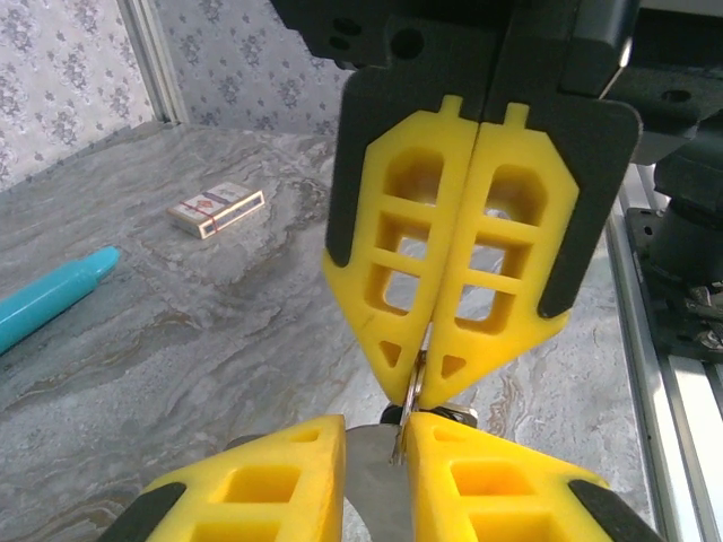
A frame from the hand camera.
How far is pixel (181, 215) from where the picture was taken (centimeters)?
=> 46.6
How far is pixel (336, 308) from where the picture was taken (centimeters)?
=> 37.4
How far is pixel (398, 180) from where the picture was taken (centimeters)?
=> 9.0
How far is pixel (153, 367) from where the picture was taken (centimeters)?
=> 33.2
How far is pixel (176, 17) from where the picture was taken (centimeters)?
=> 71.7
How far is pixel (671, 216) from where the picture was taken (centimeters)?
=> 35.3
